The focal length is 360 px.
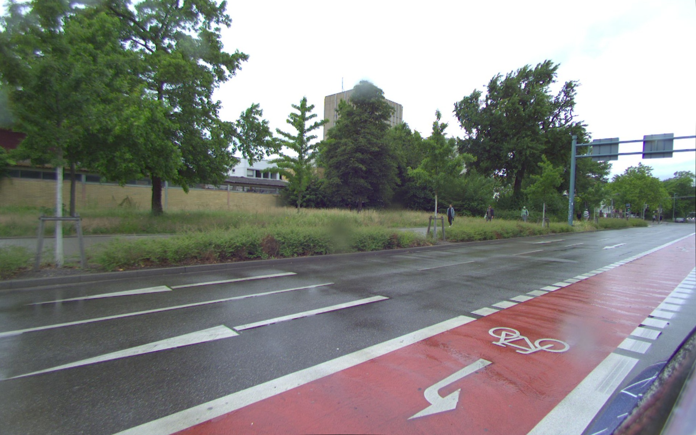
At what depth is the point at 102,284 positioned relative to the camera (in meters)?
7.14

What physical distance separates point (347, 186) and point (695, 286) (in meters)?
22.6

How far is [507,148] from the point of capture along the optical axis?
131 feet

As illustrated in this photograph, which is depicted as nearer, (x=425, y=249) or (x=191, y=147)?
(x=425, y=249)

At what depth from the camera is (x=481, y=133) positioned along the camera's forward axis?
4155cm

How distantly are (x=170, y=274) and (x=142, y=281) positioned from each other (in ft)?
1.88

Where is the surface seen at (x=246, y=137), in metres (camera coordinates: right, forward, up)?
(-5.70, 21.18, 4.27)

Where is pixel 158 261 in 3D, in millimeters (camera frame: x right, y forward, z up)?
(-4491, 8771, -1138)

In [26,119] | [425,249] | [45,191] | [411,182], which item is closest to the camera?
[26,119]

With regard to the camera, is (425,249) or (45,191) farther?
(45,191)

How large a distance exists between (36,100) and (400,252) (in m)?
11.1

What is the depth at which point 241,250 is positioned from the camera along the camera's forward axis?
9828 millimetres

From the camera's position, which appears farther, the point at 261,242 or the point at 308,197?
the point at 308,197

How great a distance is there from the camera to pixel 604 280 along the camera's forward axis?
818cm

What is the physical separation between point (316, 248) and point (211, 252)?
10.9 ft

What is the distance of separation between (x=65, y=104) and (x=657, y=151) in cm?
3551

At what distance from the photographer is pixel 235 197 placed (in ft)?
105

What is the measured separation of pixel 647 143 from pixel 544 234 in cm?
1258

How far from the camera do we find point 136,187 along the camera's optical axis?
2614cm

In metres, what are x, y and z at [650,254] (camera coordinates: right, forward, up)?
(11.85, 13.89, -1.54)

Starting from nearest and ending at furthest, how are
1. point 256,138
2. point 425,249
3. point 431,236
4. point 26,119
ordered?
1. point 26,119
2. point 425,249
3. point 431,236
4. point 256,138

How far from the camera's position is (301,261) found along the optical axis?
34.9ft

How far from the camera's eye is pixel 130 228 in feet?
46.4
